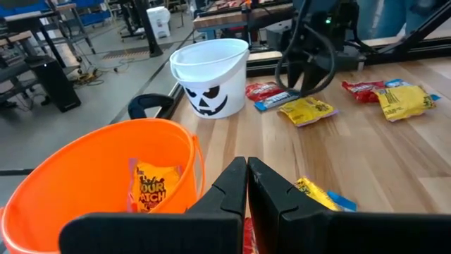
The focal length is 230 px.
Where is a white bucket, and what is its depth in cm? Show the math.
Location: (213, 82)
Edge pixels: (176, 78), (245, 78)
Size in the image = 245 - 176 = 69 px
True size ~ 12.5 cm
Depth = focal length * true size / size in the image = 230 * 12.5 / 69 = 41.7 cm
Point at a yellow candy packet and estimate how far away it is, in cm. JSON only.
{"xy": [306, 109], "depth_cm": 40.7}
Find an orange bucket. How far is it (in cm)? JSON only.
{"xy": [77, 185], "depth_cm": 22.7}
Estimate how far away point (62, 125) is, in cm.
243.0
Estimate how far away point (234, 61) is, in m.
0.379
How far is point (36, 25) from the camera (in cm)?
310.7
